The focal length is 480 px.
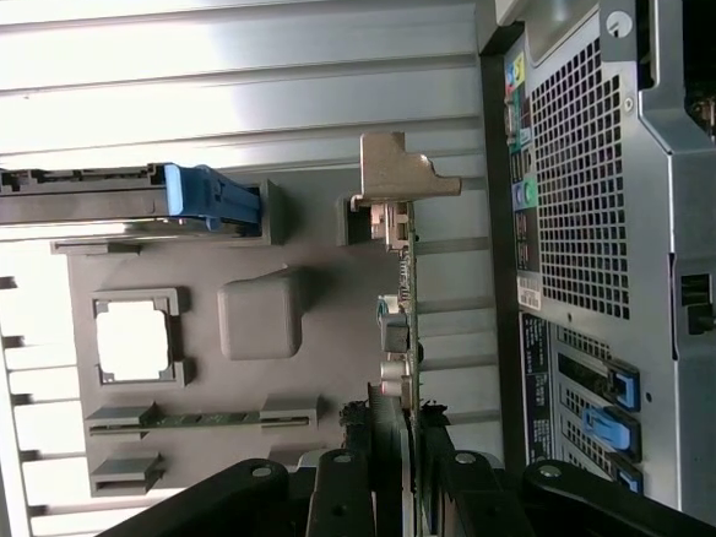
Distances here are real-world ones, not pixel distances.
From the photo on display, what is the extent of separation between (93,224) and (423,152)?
21.0 cm

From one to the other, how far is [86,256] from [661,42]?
1.071 feet

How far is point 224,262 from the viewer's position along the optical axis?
0.32 m

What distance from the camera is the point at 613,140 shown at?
7.16 inches

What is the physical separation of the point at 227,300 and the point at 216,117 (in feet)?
0.60

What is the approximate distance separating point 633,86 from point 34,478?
418mm

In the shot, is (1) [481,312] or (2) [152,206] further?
(1) [481,312]

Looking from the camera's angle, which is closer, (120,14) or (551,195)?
(551,195)

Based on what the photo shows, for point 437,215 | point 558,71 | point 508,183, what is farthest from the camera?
point 437,215

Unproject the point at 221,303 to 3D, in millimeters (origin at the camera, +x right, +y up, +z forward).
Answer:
(-50, -13, 179)

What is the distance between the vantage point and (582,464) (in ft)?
0.89

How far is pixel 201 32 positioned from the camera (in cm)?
31.5

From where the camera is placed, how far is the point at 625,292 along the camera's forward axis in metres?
0.18

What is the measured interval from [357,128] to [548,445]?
243 mm

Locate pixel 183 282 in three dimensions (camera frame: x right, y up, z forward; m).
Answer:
(-0.114, -0.009, 0.317)

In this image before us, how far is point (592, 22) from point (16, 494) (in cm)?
44.2

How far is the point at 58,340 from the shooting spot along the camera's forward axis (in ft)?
1.07

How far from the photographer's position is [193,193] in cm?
16.1

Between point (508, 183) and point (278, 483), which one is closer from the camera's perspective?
point (278, 483)

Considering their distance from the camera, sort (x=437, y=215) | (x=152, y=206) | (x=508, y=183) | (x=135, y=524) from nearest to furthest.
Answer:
(x=135, y=524) → (x=152, y=206) → (x=508, y=183) → (x=437, y=215)

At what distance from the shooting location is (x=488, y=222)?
311 millimetres

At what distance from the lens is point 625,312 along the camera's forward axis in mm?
183

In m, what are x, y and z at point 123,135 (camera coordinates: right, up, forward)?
(-0.154, 0.087, 0.319)
